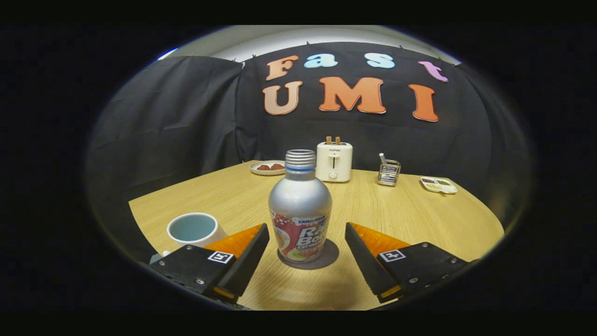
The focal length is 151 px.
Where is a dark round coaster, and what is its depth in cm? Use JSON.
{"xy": [328, 258], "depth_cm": 20.5}
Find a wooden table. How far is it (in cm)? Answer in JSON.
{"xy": [410, 215], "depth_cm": 31.2}
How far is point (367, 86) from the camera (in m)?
0.649
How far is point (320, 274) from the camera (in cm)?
17.1
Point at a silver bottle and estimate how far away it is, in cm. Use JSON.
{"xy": [299, 210], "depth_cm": 14.5}
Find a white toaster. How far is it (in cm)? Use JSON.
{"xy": [335, 161], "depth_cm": 59.5}
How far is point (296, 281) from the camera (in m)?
0.156
